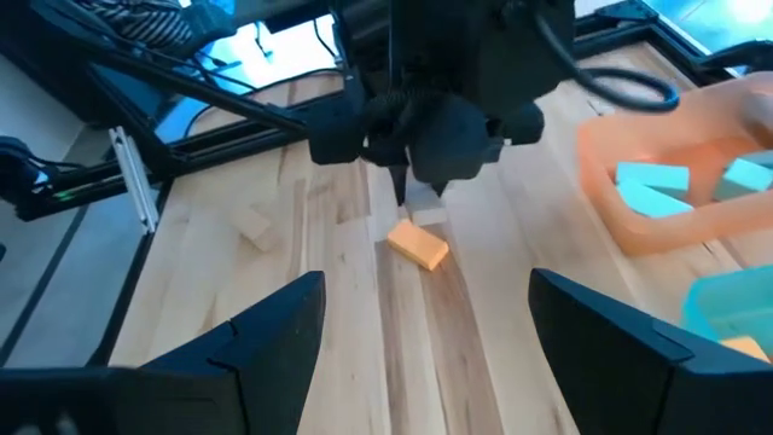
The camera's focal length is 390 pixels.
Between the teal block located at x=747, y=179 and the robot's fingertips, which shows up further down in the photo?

The robot's fingertips.

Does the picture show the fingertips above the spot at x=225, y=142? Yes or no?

No.

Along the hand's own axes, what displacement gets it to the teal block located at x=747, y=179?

29.9 centimetres to the right, 3.2 centimetres down, 23.7 centimetres forward.

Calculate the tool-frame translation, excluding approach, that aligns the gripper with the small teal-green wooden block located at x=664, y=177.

24.8 centimetres to the right, 3.8 centimetres down.

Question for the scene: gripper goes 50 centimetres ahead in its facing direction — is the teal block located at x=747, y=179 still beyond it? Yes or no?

No.

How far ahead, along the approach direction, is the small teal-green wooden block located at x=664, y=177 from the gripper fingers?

About 26.8 centimetres.

